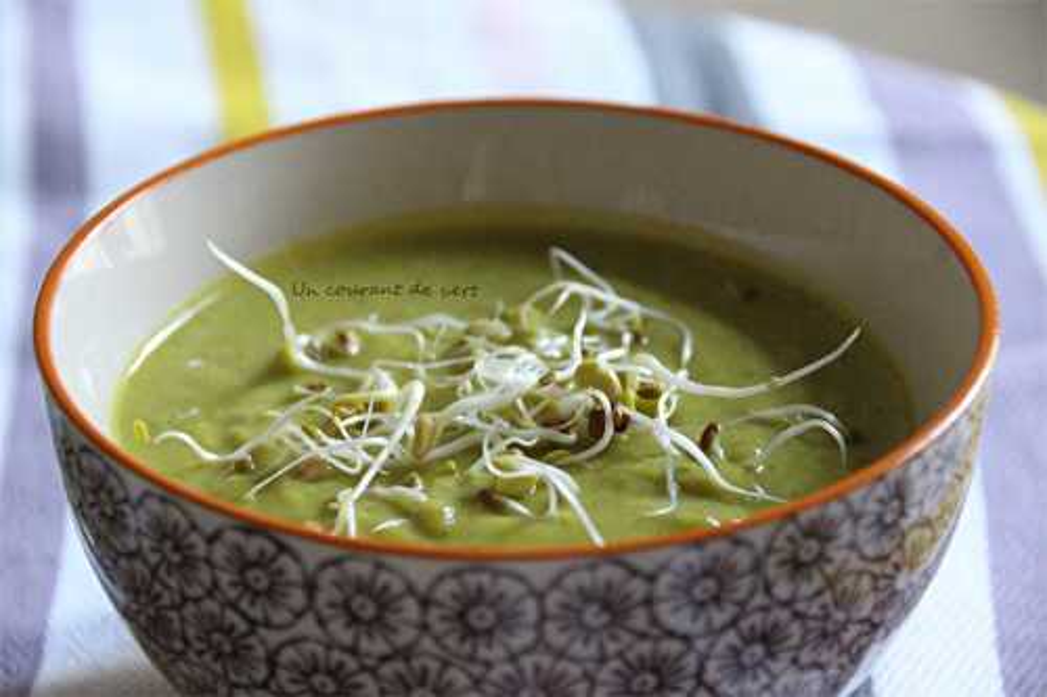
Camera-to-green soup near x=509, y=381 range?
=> Approx. 40.5 cm
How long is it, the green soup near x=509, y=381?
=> Approx. 12.4 cm
